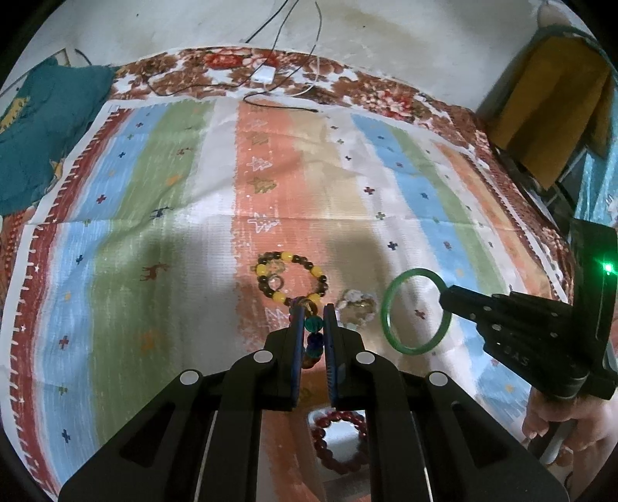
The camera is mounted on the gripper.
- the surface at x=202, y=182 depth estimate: 12.5 in.
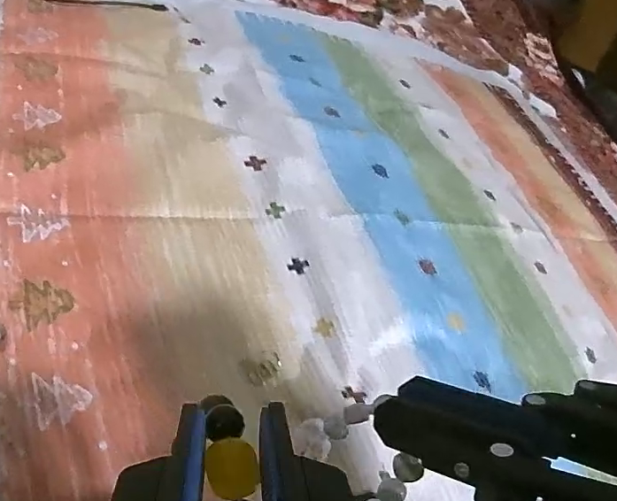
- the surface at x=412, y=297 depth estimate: 17.9 in.
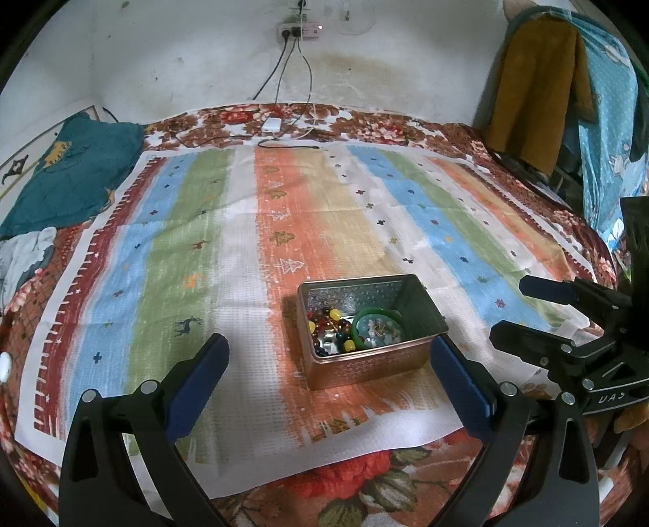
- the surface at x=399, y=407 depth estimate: 7.7 in.
